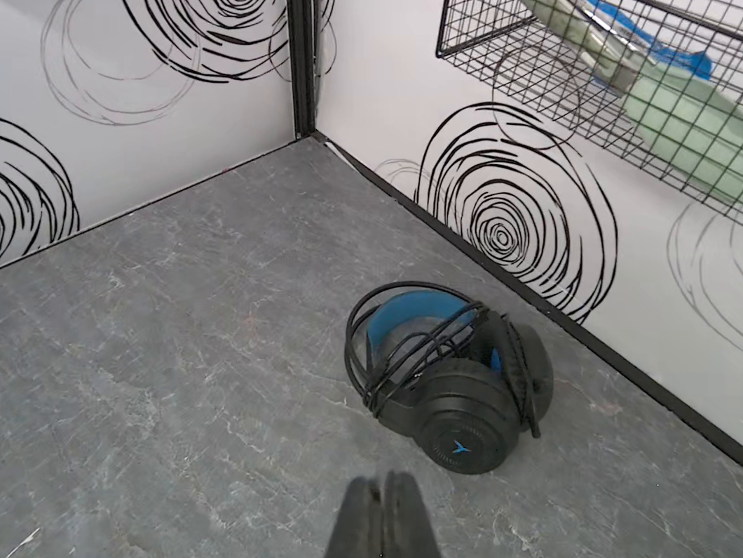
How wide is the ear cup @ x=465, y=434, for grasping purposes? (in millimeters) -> approximately 89 mm
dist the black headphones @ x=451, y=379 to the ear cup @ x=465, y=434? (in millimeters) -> approximately 45 mm
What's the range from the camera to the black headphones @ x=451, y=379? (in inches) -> approximately 16.5 in
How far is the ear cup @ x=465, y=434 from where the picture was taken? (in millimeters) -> approximately 410 mm
